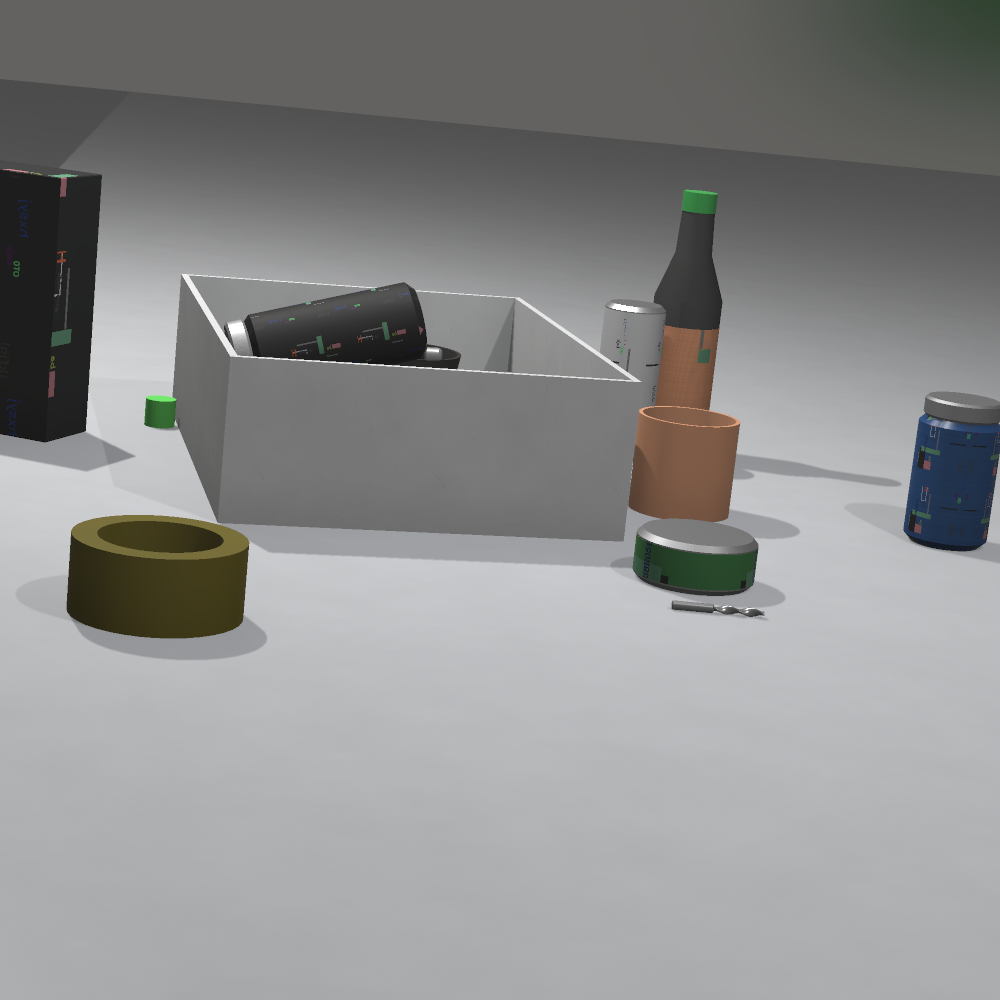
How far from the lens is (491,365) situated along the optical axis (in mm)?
2094

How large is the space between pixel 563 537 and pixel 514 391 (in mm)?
117

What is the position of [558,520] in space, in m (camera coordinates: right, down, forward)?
(0.043, 0.015, 1.723)

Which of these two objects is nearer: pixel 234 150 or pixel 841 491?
pixel 841 491

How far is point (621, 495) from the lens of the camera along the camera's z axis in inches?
68.05

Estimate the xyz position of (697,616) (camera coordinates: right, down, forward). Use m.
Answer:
(0.130, 0.077, 1.551)

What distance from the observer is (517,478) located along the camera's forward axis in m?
1.708

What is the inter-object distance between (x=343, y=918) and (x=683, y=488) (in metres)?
0.858

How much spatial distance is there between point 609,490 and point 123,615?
466 mm

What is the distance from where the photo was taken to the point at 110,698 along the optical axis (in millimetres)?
1263

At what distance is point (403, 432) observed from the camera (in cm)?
168.2

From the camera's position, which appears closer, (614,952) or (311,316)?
(614,952)

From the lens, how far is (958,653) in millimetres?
1526

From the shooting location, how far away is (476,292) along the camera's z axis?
2992 millimetres

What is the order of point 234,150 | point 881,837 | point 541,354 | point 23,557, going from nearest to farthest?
point 881,837 < point 23,557 < point 541,354 < point 234,150

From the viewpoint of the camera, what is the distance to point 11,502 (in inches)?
65.59

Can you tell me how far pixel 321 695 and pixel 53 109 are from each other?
416.2 centimetres
